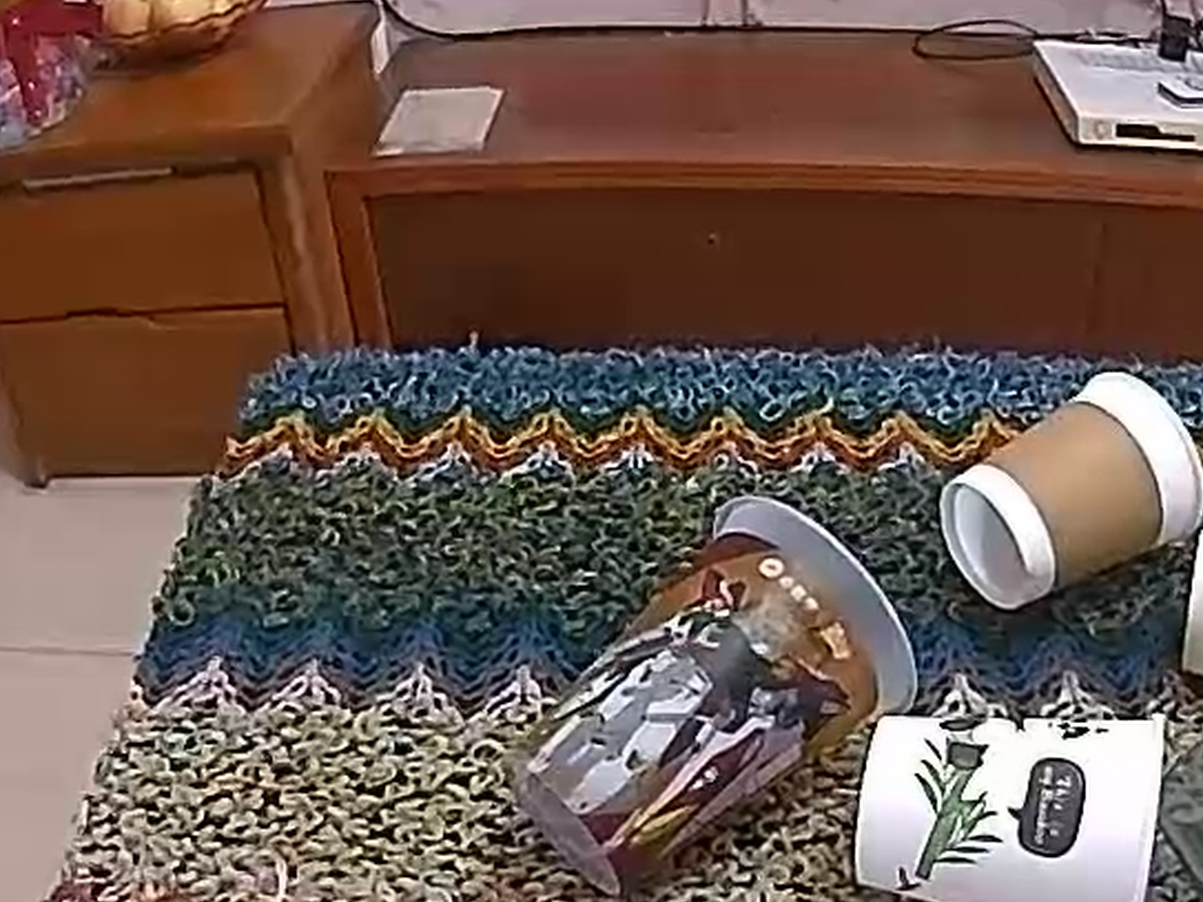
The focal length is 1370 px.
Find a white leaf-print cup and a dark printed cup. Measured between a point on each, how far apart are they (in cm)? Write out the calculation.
White leaf-print cup: pixel (1009, 821), depth ~ 37.0 cm
Dark printed cup: pixel (703, 730), depth ~ 39.7 cm
Difference across the image ~ 8.8 cm
Depth difference = 39.7 - 37.0 = 2.7 cm
Distance = sqrt(difference across the image**2 + depth difference**2) = sqrt(8.8**2 + 2.7**2) = 9.2 cm
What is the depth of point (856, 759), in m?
0.460
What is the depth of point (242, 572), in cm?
53.4
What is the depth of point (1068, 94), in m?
1.436
